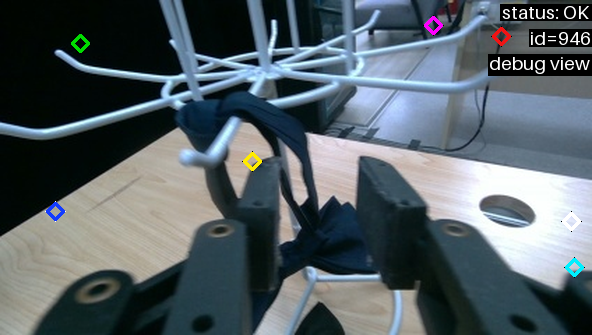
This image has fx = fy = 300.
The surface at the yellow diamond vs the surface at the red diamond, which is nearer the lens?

The surface at the yellow diamond

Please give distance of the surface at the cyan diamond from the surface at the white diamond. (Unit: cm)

6.0 centimetres

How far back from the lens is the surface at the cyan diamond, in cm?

25.9 centimetres

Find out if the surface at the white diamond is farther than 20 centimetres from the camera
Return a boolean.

True

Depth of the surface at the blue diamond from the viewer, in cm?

42.3 centimetres

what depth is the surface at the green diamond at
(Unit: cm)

87.4 centimetres

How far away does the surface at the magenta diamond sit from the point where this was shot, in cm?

310.5 centimetres

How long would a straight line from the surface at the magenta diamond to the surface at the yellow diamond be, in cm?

336.3 centimetres

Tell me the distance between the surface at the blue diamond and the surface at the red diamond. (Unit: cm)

140.4 centimetres

